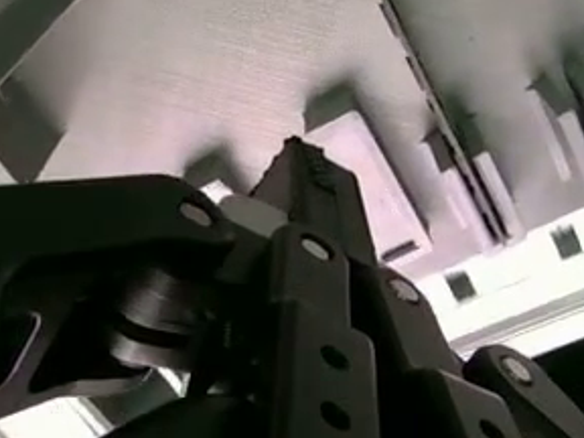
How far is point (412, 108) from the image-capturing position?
0.253m

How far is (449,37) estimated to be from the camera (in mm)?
241

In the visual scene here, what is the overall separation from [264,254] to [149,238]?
0.023 metres

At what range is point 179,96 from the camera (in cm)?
24.9

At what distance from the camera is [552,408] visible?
118 mm

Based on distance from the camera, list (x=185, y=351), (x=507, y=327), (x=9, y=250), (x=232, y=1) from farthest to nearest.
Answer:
(x=507, y=327), (x=232, y=1), (x=185, y=351), (x=9, y=250)

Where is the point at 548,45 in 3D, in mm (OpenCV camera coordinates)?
(76, -51, 243)

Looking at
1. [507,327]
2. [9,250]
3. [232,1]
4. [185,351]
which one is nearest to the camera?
[9,250]

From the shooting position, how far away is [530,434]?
11.6 cm

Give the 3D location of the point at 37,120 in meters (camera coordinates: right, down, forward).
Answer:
(-0.079, -0.030, 0.246)

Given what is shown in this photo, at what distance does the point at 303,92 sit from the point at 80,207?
0.500ft

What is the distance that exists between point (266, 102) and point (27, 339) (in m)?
0.162

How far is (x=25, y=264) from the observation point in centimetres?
9.1

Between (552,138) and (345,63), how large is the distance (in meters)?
0.070

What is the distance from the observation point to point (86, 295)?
0.347ft

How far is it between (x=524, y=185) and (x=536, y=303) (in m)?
0.054

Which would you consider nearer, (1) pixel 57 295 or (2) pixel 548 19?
(1) pixel 57 295

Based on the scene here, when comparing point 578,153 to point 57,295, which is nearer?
point 57,295

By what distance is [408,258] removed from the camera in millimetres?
266

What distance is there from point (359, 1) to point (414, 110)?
3.9 centimetres

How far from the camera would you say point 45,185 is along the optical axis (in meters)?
0.103

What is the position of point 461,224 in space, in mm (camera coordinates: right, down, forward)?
(56, 2, 273)

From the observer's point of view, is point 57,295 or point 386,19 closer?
point 57,295
